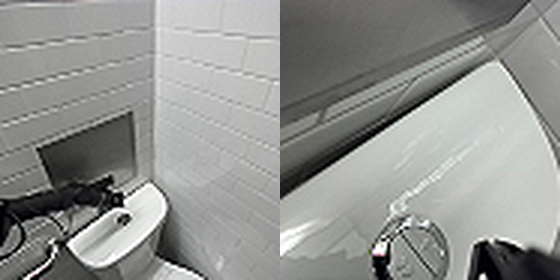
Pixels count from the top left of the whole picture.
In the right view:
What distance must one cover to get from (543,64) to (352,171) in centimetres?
25.7

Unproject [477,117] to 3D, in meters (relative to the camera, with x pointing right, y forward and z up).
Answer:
(0.058, 0.264, 0.022)

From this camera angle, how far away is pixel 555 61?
12.01 inches

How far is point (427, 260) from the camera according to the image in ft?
0.638

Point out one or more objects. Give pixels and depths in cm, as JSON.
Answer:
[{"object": "button", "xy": [409, 248], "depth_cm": 19.4}]

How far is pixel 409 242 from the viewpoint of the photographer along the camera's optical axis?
7.68 inches

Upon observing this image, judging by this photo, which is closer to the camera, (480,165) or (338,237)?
(338,237)

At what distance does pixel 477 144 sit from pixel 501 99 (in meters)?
0.068

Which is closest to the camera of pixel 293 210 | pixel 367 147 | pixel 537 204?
pixel 293 210

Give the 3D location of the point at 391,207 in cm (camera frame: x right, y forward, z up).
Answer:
(-2.1, 20.1, -5.0)

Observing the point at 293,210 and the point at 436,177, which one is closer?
the point at 293,210

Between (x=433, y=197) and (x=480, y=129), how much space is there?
0.288ft

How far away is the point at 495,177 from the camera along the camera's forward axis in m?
0.246

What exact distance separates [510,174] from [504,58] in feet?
0.536

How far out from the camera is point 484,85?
0.935 ft

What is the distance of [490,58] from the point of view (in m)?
0.329

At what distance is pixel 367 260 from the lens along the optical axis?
0.182 m

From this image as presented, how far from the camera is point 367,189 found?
0.200 meters
